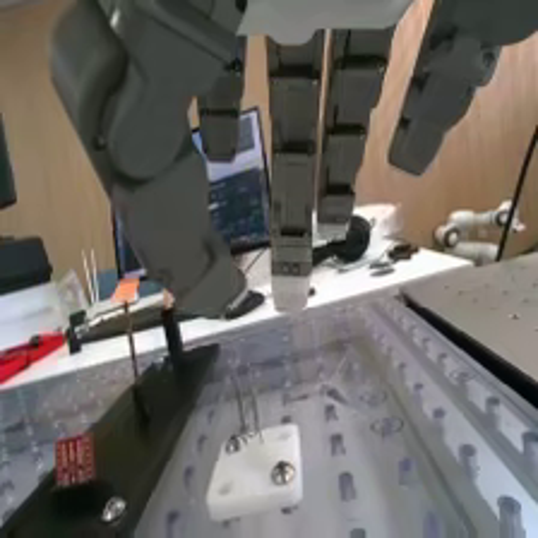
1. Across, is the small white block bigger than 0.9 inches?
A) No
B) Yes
B
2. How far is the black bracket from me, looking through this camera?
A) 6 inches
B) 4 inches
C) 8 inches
C
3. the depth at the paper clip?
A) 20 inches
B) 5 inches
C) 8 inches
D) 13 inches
C
